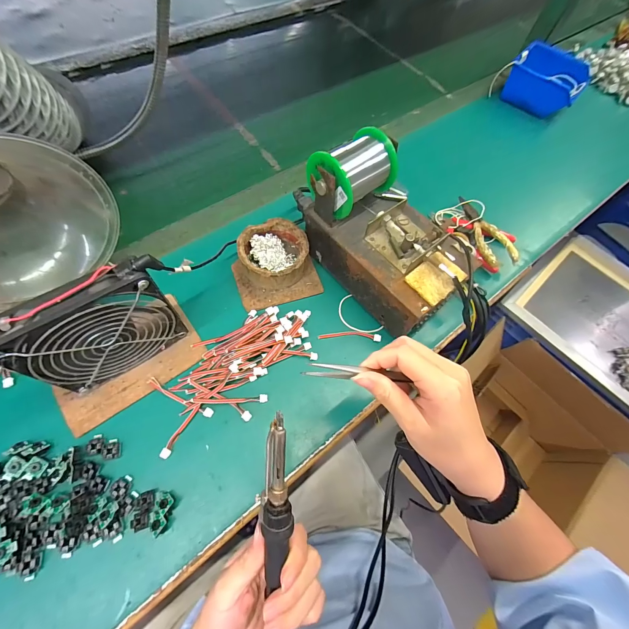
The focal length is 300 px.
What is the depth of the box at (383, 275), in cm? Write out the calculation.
Opposite edges: (297, 189), (427, 317)
Real size ≈ 22.1 cm
Size in the image = √((427 − 297)² + (317 − 189)²) = 182 px
Depth = focal length × real size / size in the image = 300 × 22.1 / 182 = 36.4 cm
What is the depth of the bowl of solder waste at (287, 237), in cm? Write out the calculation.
Opposite edges: (274, 218), (274, 290)
Real size ≈ 9.1 cm
Size in the image = 290 − 218 = 72 px
Depth = focal length × real size / size in the image = 300 × 9.1 / 72 = 37.9 cm
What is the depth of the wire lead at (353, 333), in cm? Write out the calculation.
Opposite edges: (319, 335), (381, 338)
Real size ≈ 7.5 cm
Size in the image = √((381 − 319)² + (338 − 335)²) = 62 px
Depth = focal length × real size / size in the image = 300 × 7.5 / 62 = 36.3 cm
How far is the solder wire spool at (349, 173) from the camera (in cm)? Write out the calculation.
Opposite edges: (313, 196), (393, 142)
Real size ≈ 10.7 cm
Size in the image = √((393 − 313)² + (196 − 142)²) = 97 px
Depth = focal length × real size / size in the image = 300 × 10.7 / 97 = 33.1 cm
